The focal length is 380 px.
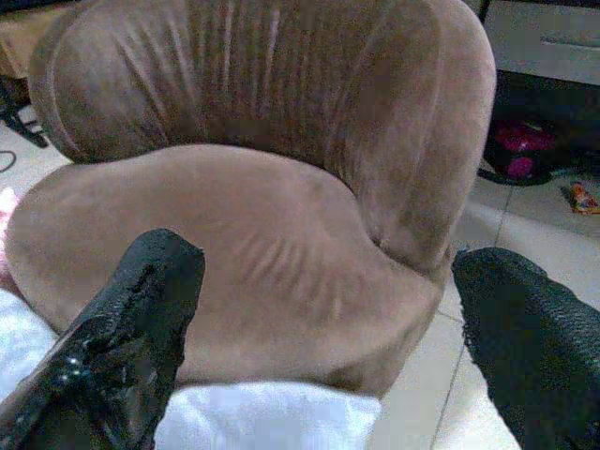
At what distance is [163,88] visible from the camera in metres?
0.78

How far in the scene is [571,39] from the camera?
1.11m

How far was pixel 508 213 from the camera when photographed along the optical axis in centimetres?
125.9

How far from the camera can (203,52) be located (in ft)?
2.50

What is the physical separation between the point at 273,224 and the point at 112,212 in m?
0.26

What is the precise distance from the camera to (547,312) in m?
0.07

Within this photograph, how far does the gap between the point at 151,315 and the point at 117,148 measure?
2.661 feet

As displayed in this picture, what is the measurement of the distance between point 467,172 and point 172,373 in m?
0.46

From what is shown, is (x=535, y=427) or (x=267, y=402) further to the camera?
(x=267, y=402)

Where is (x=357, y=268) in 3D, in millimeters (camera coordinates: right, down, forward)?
(82, 65, 535)

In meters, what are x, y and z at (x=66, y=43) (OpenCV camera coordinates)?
(-0.423, -0.325, 0.691)

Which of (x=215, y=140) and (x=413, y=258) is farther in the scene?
(x=215, y=140)

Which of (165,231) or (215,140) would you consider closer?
(165,231)

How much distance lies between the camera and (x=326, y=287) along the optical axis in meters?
0.50

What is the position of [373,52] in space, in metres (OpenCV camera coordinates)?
(0.119, -0.270, 0.606)

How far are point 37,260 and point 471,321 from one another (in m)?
0.61

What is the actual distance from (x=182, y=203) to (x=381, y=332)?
0.36 metres

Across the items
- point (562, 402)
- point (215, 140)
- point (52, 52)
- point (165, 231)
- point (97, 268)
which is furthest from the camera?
point (215, 140)

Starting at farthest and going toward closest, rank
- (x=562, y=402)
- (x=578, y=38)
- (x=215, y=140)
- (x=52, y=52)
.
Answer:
(x=578, y=38) > (x=215, y=140) > (x=52, y=52) > (x=562, y=402)

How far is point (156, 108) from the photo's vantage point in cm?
78.9

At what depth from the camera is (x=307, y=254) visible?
1.772 feet

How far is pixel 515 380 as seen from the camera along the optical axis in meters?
0.08

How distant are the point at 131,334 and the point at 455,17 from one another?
0.62 m
